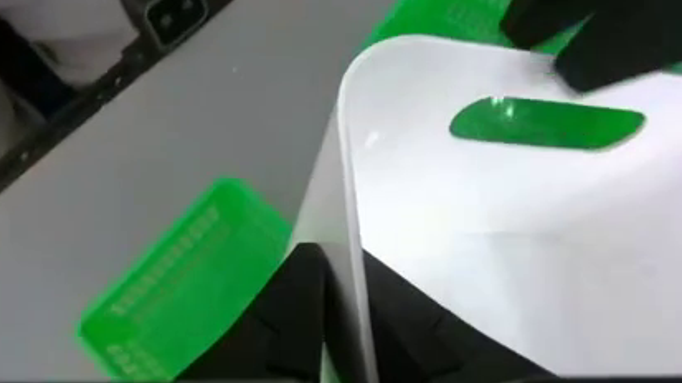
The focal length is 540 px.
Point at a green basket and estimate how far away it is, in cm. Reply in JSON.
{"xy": [172, 306], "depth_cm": 31.9}
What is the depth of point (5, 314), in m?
0.333
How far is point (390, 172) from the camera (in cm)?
15.8
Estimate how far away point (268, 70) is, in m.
0.360
